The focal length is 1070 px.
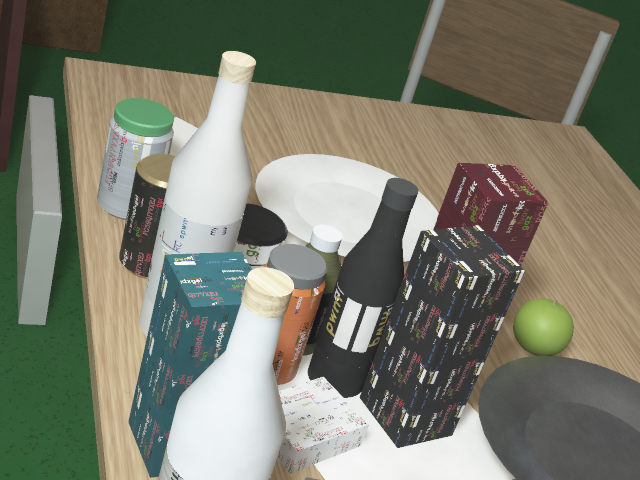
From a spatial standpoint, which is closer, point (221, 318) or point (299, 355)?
point (221, 318)

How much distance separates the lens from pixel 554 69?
2.474 m

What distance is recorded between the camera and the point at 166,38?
3.789 metres

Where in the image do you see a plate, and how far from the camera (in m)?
(334, 198), 1.391 m

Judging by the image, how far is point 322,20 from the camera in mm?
4332

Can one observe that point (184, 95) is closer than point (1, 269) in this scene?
Yes

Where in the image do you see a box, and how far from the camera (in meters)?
(317, 425), 0.981 meters

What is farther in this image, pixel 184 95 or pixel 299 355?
pixel 184 95

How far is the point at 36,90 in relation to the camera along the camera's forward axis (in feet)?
10.588

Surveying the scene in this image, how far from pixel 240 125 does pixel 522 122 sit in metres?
0.906

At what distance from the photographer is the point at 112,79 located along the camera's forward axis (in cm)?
151.8

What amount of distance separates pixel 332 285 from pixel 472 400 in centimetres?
19.8

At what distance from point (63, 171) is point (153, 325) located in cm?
208.4

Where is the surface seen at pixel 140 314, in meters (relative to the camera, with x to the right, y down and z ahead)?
(-0.181, 0.075, 1.080)

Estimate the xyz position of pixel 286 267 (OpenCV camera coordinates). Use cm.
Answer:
(-3.1, 2.5, 99.0)

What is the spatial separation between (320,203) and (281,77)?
2456mm

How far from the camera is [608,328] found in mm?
1308

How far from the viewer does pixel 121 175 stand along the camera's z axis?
47.08 inches

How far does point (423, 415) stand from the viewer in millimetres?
1015
